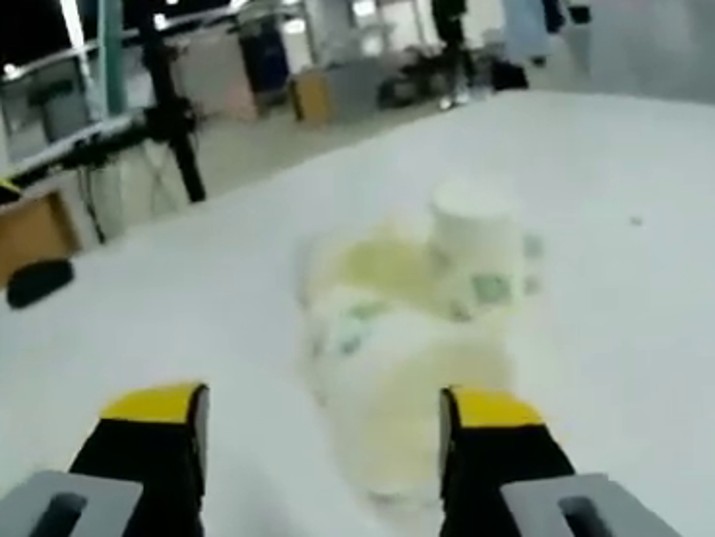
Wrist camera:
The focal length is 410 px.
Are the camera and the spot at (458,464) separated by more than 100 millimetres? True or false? False
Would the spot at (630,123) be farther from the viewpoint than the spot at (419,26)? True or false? False
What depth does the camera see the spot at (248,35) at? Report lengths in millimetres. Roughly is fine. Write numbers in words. Four thousand eight hundred seventy-four millimetres
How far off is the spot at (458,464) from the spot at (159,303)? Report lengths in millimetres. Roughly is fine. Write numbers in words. Three hundred seventeen millimetres
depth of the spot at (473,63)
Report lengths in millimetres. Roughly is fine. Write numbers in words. Four thousand seven hundred twenty-four millimetres
